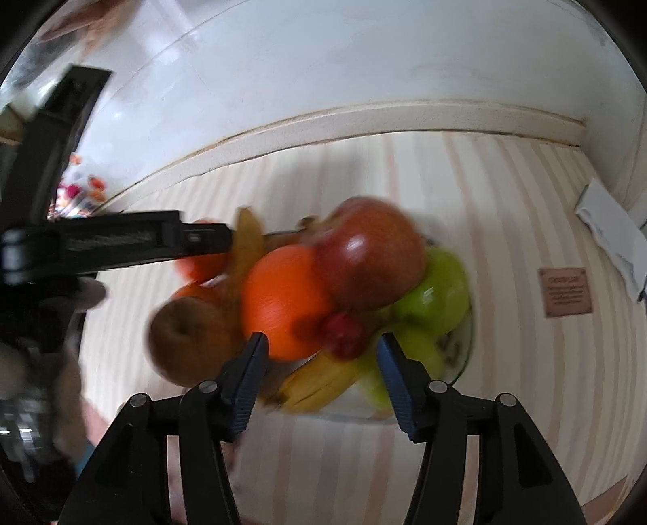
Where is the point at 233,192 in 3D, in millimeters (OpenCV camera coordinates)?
(-128, -119, 337)

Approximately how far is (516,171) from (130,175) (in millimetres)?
683

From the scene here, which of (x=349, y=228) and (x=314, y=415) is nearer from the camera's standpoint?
(x=349, y=228)

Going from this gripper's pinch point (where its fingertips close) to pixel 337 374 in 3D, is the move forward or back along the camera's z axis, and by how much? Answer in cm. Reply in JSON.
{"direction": "forward", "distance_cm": 3.0}

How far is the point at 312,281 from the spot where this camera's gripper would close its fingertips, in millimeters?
42

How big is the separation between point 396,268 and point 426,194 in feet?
0.540

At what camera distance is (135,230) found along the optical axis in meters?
0.077

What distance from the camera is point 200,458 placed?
4.5 cm

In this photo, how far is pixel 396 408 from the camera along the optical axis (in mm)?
81

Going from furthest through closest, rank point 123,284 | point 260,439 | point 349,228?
point 123,284 → point 260,439 → point 349,228

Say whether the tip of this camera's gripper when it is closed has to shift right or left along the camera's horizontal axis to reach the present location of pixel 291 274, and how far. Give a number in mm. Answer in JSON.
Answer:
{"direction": "left", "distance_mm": 19}

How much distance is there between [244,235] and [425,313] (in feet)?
0.535

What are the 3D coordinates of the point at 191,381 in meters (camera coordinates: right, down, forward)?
(-0.093, 0.076, 0.150)

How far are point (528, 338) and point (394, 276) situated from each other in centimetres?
15.8

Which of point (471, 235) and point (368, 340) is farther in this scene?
point (471, 235)

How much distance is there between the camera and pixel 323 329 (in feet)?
0.492

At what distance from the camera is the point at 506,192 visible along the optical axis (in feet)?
0.696

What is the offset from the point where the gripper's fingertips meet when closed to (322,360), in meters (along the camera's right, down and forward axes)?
(0.000, 0.023, 0.037)

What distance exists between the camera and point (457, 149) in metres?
0.252

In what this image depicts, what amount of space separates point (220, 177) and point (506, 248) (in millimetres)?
407

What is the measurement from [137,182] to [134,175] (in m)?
0.024

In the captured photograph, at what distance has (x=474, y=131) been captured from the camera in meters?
0.256

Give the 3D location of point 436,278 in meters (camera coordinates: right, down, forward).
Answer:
(0.070, 0.003, 0.141)

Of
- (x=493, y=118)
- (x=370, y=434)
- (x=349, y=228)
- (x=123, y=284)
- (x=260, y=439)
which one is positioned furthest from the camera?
(x=123, y=284)

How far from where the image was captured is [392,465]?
0.501 ft

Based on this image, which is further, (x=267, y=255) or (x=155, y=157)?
(x=155, y=157)

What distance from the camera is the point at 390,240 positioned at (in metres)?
0.117
